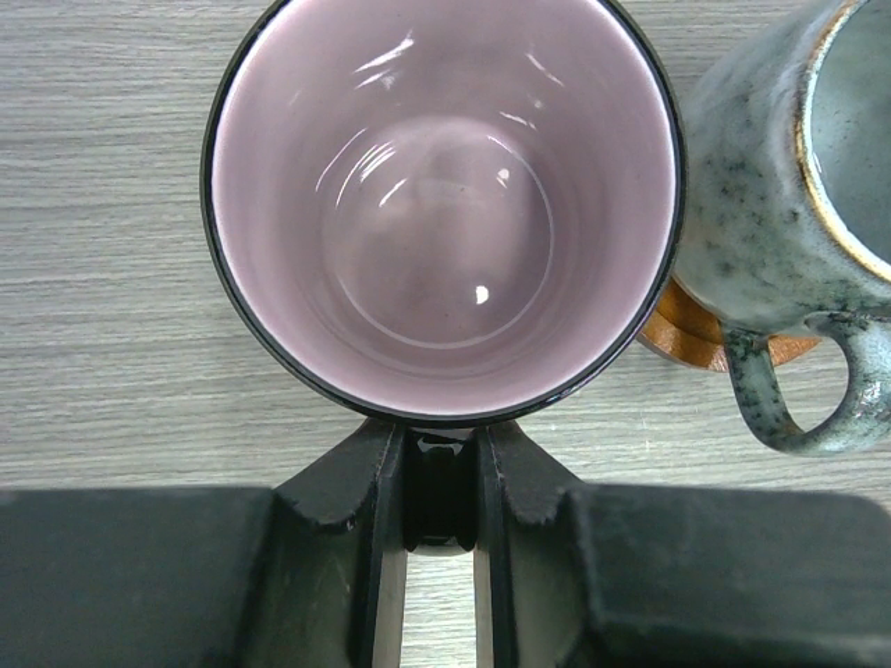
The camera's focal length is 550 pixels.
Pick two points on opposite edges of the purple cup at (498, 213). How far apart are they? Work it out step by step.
Physical size ≈ 8.6 cm
Edge pixels: (205, 213), (680, 213)
Size in pixels = 680 - 205 = 475 px
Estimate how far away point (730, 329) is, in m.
0.19
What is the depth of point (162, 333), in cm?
20.8
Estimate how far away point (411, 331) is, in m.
0.15
